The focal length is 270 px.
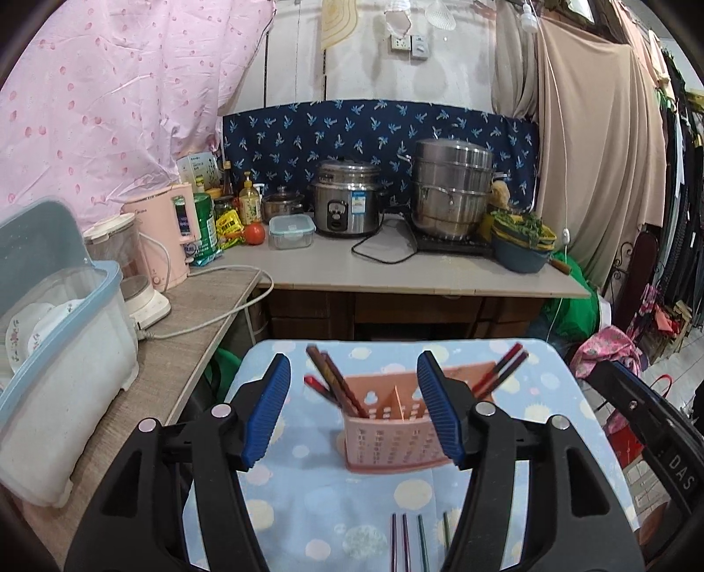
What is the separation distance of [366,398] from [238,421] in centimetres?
25.2

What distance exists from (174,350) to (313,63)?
1.237m

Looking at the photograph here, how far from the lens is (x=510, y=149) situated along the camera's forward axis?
921 millimetres

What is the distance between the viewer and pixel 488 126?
3.039 feet

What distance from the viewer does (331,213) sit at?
874 mm

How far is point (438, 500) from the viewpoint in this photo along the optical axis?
0.828 feet

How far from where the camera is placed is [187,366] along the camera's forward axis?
367 mm

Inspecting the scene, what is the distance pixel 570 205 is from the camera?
2.969 ft

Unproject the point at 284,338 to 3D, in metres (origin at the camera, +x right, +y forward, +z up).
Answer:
(-0.233, 0.905, -0.183)

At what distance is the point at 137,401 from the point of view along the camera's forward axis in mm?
286

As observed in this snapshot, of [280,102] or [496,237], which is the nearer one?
[496,237]

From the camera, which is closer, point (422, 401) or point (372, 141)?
point (422, 401)

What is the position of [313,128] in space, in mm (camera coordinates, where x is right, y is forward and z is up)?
(-160, 983, 652)

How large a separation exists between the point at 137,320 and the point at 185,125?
0.759 meters

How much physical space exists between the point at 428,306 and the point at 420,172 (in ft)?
1.392

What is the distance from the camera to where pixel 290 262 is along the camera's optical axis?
768 mm

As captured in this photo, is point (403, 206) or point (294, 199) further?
point (403, 206)

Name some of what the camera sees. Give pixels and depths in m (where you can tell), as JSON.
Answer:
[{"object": "green tin", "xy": [202, 227]}, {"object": "pink utensil holder", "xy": [386, 429], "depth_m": 0.238}, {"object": "dotted blue cloth", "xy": [325, 505], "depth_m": 0.254}]
